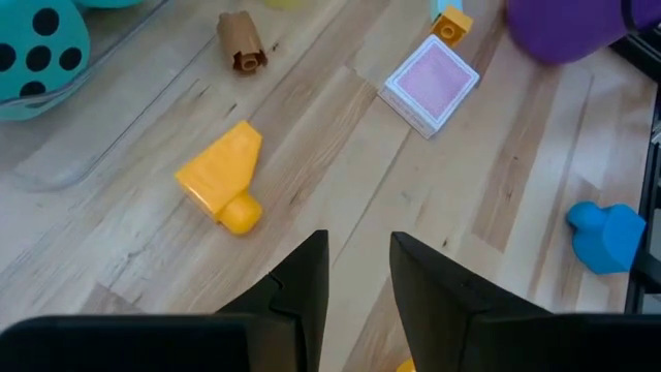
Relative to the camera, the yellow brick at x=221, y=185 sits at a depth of 0.22m.
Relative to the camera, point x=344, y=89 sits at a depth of 0.31m.
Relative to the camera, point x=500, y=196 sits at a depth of 0.32m.
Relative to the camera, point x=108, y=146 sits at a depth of 0.24m.
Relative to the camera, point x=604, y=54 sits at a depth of 0.45m.
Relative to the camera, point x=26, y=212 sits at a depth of 0.21m.
